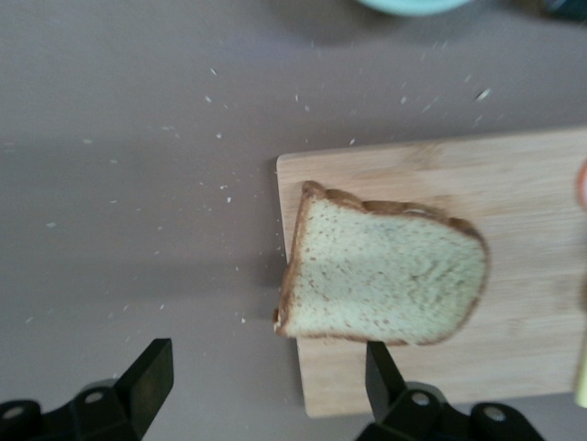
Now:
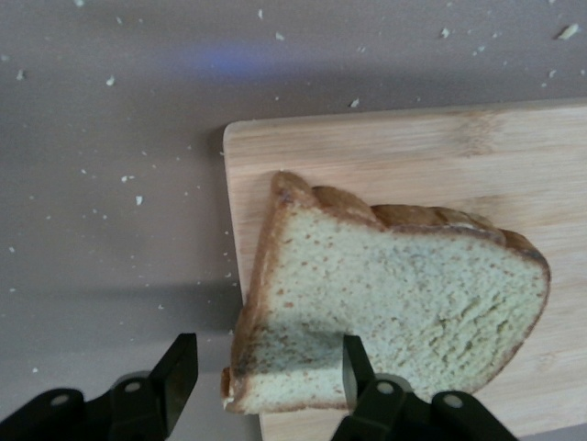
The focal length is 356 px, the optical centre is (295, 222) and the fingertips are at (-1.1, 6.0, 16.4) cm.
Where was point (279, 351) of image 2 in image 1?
[308, 290]
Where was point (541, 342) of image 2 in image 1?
[507, 308]
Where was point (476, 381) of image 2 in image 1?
[449, 328]
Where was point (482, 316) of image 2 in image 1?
[443, 275]
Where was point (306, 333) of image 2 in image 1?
[325, 279]
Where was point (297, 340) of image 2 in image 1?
[319, 283]
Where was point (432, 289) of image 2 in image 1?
[403, 253]
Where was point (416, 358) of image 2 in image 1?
[400, 304]
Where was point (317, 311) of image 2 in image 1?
[330, 264]
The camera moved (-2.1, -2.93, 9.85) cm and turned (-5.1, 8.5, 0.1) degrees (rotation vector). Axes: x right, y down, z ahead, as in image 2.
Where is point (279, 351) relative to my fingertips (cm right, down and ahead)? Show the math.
Match in image 1: (308, 290)
Lens distortion: small
Without the rotation = (308, 290) rotated by (5.1, -8.5, -0.1) degrees = (255, 258)
Disparity in y = 258 − 351 = -93 px
Pixels from centre = 258 − 222 = 36 px
Depth = (focal length × move down − pixels from centre × move ahead) / disparity = (356 × (-2.93) − 36 × 9.85) / (-93) = (-1043.08 − 354.6) / (-93) = -1397.68 / (-93) = 15.0 cm
Right of the camera = (x − centre x) × depth / focal length = (279 − 295) × 15.0 / 356 = -0.7 cm
Down from the camera = (y − centre y) × depth / focal length = (351 − 222) × 15.0 / 356 = 5.4 cm
Offset = (right, down, depth) − fingertips = (-0.7, 5.4, 15.0) − (-1.1, 6.0, 16.4) = (0.4, -0.6, -1.4) cm
If I closed now, would that point be between the fingertips? yes
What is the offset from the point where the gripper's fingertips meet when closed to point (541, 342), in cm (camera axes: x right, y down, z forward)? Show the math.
Match in image 1: (507, 308)
Lens distortion: small
Without the rotation = (507, 308) rotated by (5.1, -8.5, -0.1) degrees = (438, 270)
Disparity in x = 438 − 541 = -103 px
Pixels from centre = 438 − 295 = 143 px
Depth = (focal length × move right − pixels from centre × move ahead) / disparity = (356 × (-2.1) − 143 × 9.85) / (-103) = (-747.6 − 1408.55) / (-103) = -2156.15 / (-103) = 20.9 cm
Right of the camera ≈ 14.6 cm
Down from the camera ≈ 7.2 cm
Offset = (right, down, depth) − fingertips = (14.6, 7.2, 20.9) − (-1.1, 6.0, 16.4) = (15.7, 1.2, 4.5) cm
If I closed now, would that point be between the fingertips? no
